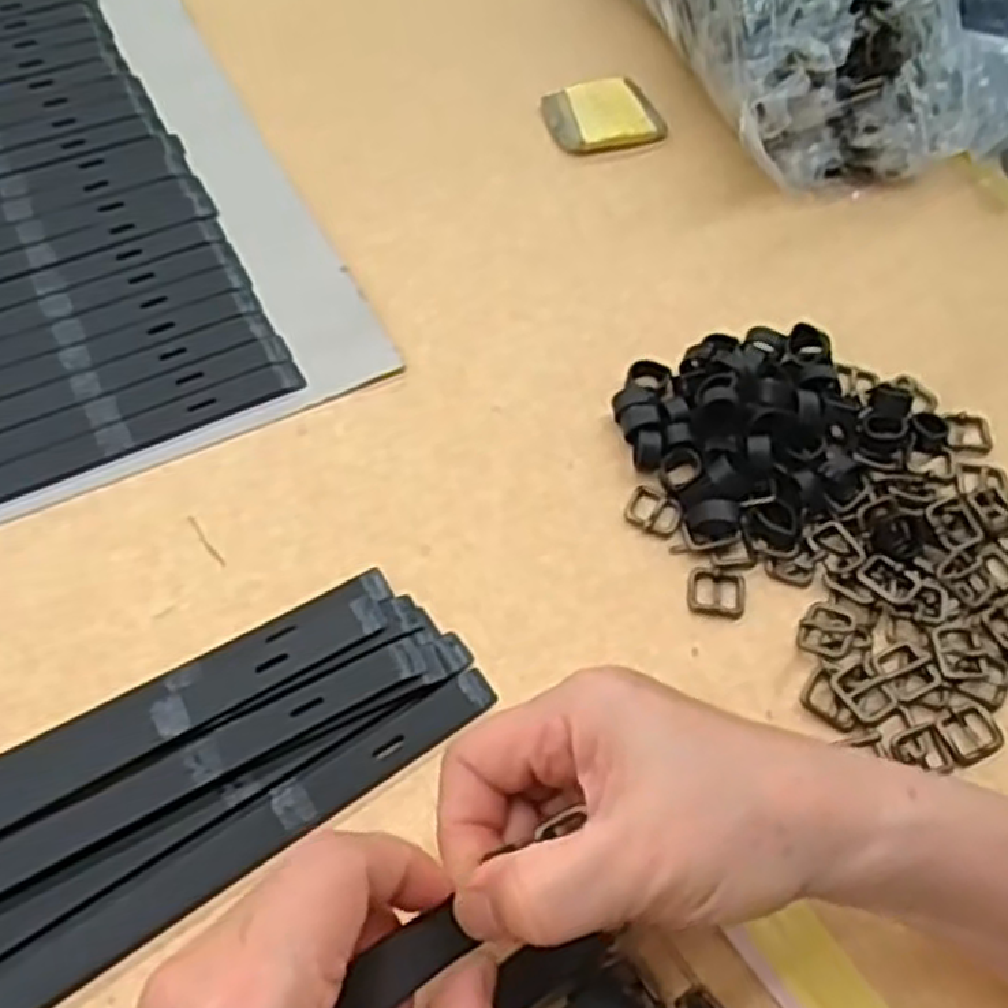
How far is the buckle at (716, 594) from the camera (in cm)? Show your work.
Opposite edges: (686, 593), (746, 593)
Physical span ≈ 2.3 cm
Span in pixels = 746 − 686 = 60 px
Focal length ≈ 1040 px
Distance = focal length × physical span / span in pixels = 1040 × 2.3 / 60 = 39.9 cm
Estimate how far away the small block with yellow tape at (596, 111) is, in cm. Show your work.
Opposite edges: (545, 126), (652, 105)
Physical span ≈ 5.7 cm
Span in pixels = √((652 − 545)² + (126 − 105)²) = 109 px
Distance = focal length × physical span / span in pixels = 1040 × 5.7 / 109 = 54.4 cm
